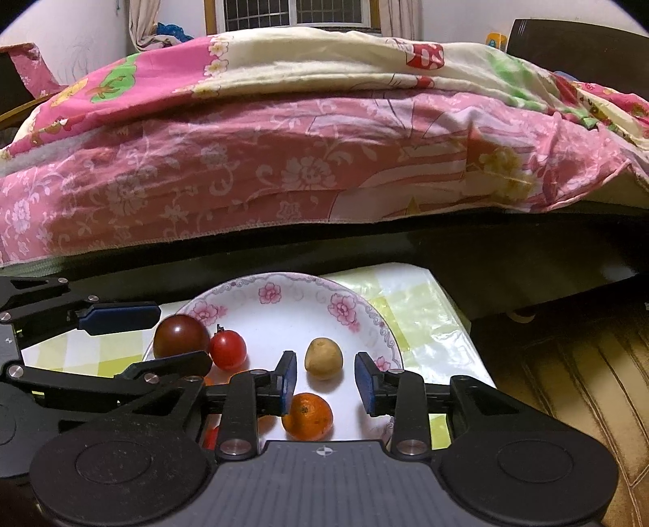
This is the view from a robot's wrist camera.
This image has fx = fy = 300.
Input: If the image were flipped only top to bottom, which side of the small brown fruit @ 323,359 would the dark red plum be on, right or left?
Output: left
Input: Seen from the camera, in which direction would pushing the dark red plum sideways never bring it nearer to the small brown fruit @ 323,359: left or right?
Output: left
